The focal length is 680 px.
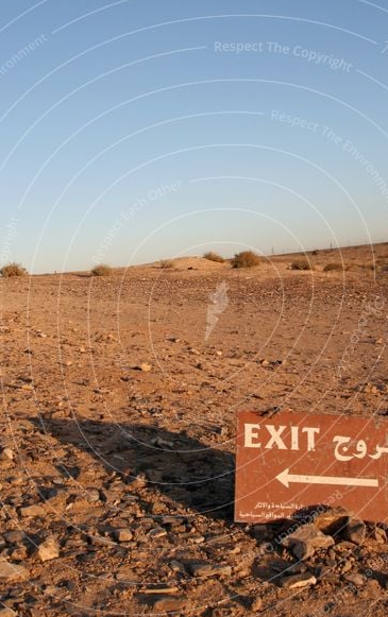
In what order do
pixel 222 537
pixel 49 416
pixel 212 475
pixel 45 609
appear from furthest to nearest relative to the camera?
pixel 49 416
pixel 212 475
pixel 222 537
pixel 45 609

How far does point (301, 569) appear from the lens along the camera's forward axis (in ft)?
13.6

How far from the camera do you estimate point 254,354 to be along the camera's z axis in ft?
35.0

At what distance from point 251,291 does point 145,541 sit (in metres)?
15.9

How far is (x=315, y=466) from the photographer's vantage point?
188 inches

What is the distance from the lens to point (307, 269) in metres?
27.0

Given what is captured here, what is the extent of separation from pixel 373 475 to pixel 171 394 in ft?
11.6

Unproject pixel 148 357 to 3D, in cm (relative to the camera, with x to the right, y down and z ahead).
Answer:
(-67, 72, 993)

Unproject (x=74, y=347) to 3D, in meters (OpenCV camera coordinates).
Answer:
(-1.79, 0.60, 10.24)

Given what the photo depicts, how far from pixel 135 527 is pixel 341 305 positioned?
41.6 feet

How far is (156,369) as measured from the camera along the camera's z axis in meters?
9.08

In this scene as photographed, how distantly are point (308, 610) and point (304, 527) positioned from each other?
0.77 metres

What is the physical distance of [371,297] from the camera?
17900 millimetres

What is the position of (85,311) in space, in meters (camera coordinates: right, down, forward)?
(-2.42, 0.08, 15.19)

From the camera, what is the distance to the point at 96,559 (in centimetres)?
428

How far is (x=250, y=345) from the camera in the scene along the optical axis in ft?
37.6

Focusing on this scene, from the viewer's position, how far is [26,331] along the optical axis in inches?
454

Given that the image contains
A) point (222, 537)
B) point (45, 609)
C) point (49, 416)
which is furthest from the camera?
point (49, 416)

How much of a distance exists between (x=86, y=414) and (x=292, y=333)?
21.0 ft

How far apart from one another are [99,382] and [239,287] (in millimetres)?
13639

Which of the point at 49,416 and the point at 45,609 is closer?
the point at 45,609

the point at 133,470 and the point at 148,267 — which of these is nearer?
the point at 133,470
